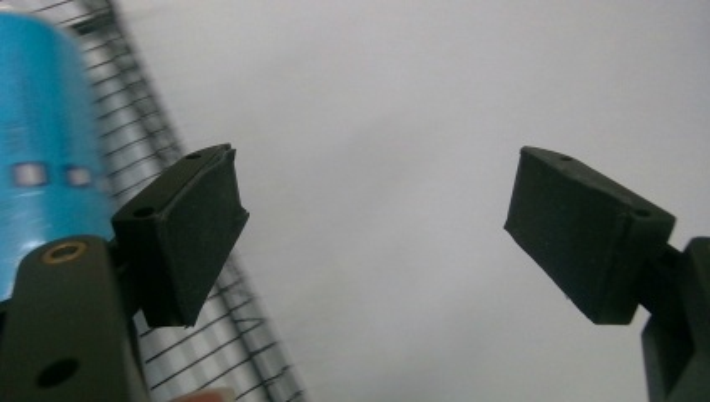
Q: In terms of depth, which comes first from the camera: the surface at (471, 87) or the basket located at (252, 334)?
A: the basket located at (252, 334)
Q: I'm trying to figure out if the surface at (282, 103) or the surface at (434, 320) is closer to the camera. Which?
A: the surface at (434, 320)
